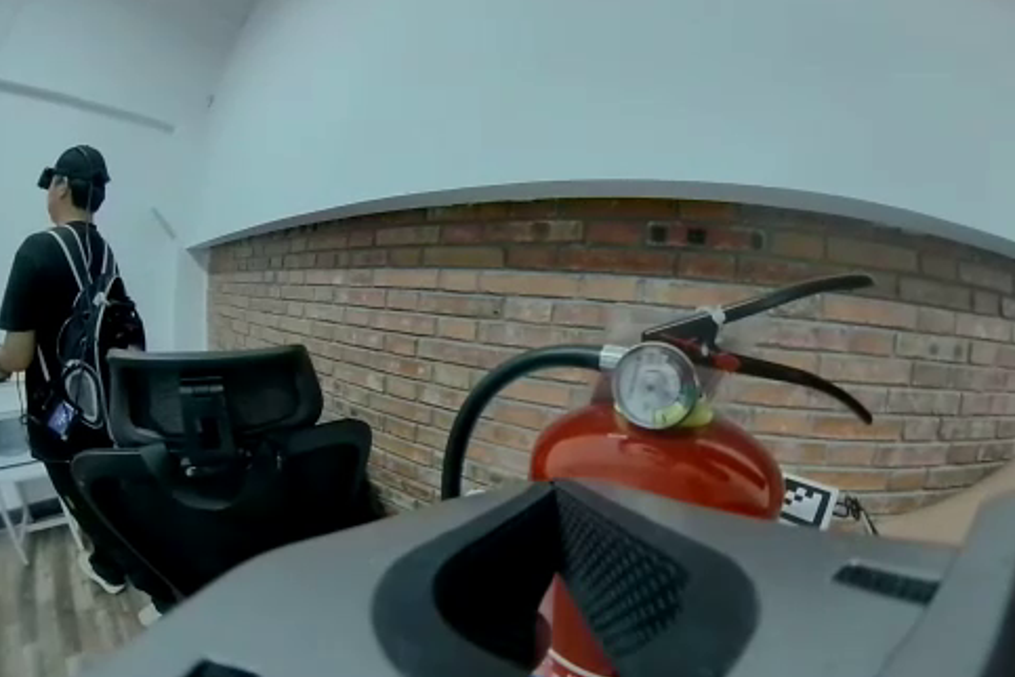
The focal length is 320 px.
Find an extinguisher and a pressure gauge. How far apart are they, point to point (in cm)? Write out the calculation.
Extinguisher: at (648, 432), depth ≈ 12.9 cm
Pressure gauge: at (658, 390), depth ≈ 12.5 cm
Offset across the image ≈ 2.0 cm
Depth offset = 12.9 - 12.5 = 0.4 cm
Distance = sqrt(offset across the image^2 + depth offset^2) = sqrt(2.0^2 + 0.4^2) = 2.0 cm
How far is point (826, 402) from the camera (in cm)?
50.3
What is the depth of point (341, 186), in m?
0.670
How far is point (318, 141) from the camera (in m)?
0.703
